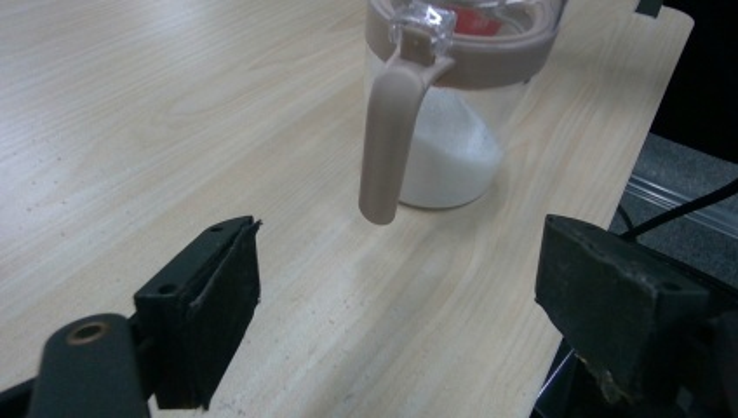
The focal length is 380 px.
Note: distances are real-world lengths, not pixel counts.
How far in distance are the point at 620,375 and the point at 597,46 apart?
366mm

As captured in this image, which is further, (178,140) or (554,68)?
(554,68)

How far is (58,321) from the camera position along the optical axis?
15.9 centimetres

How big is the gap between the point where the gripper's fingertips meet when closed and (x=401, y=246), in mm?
81

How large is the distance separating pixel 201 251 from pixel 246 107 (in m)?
0.20

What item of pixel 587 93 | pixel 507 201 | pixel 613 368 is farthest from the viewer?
pixel 587 93

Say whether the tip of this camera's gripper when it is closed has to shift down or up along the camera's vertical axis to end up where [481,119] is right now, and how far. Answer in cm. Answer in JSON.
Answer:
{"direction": "up", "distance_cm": 4.7}

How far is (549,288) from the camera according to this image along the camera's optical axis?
91 mm

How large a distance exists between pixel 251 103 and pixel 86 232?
0.417ft

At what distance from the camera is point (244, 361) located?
0.504 ft

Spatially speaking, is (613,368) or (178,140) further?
(178,140)

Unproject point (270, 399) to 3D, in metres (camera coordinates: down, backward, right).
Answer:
(0.073, -0.144, -0.038)

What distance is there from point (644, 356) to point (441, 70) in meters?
0.10

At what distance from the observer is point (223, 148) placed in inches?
9.07

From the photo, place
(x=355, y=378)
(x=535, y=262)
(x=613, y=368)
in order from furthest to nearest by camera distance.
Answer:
(x=535, y=262) > (x=355, y=378) > (x=613, y=368)

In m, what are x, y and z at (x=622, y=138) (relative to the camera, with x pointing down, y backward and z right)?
(-0.049, -0.258, 0.174)

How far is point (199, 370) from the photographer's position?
0.223 feet

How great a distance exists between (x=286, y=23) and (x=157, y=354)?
1.102 feet

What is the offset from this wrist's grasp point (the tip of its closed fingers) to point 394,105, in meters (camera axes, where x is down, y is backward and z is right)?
(-0.043, -0.016, -0.001)

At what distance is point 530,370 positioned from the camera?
15.7 cm

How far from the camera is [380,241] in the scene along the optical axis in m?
0.20

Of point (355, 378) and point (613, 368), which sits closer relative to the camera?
point (613, 368)

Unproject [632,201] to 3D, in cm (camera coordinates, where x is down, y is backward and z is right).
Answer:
(-2.2, -100.5, 70.6)

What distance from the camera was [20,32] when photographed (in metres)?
0.30

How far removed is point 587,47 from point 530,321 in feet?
0.94

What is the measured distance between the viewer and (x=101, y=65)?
0.28 meters

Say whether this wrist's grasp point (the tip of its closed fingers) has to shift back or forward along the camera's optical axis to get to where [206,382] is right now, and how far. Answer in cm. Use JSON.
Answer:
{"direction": "back", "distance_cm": 4.3}
